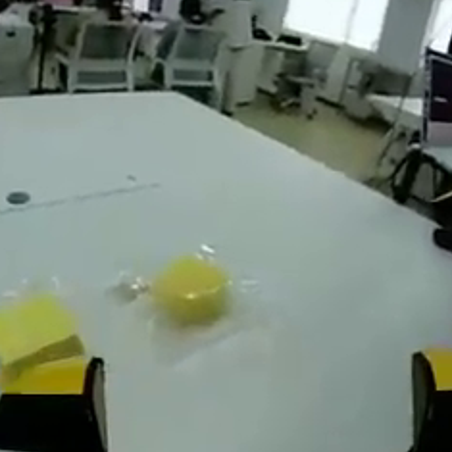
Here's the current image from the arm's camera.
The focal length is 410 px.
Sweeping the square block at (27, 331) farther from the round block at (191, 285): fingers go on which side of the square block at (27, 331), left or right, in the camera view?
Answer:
right
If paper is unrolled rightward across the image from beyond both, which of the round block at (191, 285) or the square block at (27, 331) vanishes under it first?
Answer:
the square block
